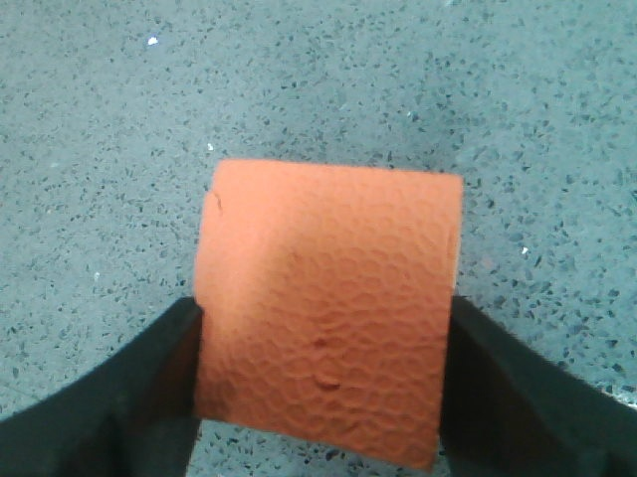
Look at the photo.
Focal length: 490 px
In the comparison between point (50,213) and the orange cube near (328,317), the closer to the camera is the orange cube near (328,317).
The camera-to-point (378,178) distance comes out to 11 centimeters.
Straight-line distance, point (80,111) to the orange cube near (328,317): 18 centimeters.
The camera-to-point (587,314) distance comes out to 14 centimeters.
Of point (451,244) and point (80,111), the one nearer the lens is point (451,244).
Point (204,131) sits 20 centimeters from the camera.
